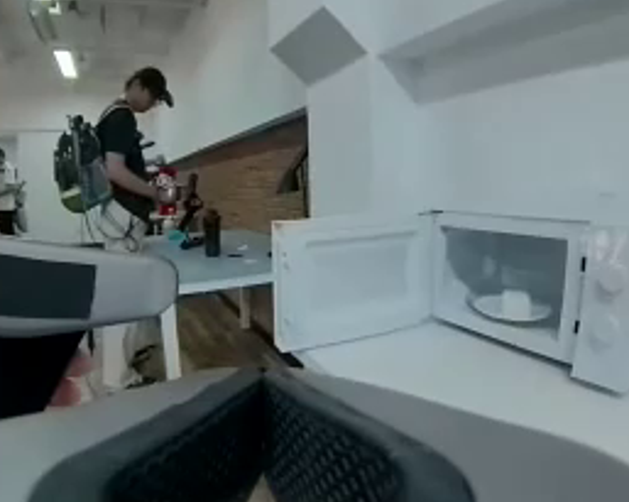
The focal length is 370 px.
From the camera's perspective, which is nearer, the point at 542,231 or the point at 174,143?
the point at 542,231

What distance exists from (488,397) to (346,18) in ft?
3.429

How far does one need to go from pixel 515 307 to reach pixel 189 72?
3.682 m

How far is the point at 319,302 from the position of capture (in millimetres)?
708

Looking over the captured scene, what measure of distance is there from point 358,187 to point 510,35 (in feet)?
2.095

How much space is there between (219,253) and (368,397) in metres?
1.651

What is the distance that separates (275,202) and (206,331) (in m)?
1.147

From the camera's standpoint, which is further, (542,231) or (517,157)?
(517,157)

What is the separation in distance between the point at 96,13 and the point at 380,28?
3549 millimetres

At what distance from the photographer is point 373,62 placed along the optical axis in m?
1.057

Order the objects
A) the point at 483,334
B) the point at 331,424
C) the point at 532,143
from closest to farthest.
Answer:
the point at 331,424 < the point at 483,334 < the point at 532,143

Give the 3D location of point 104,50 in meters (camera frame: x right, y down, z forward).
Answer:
(-2.678, -2.497, 3.793)

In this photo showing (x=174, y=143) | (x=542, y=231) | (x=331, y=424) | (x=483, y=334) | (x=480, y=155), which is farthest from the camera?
(x=174, y=143)

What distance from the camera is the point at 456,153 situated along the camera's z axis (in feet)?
3.465

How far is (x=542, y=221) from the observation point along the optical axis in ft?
1.954

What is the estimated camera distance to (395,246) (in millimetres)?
764

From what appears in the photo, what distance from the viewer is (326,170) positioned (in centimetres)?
134.2

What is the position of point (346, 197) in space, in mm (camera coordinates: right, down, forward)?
(111, -183, 1264)

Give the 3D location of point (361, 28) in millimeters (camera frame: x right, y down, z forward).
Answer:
(158, -683, 1016)

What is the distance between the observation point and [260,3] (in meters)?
1.833

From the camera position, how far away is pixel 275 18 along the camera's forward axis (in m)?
1.218

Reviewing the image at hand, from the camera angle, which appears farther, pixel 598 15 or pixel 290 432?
pixel 598 15

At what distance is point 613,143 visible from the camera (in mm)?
681
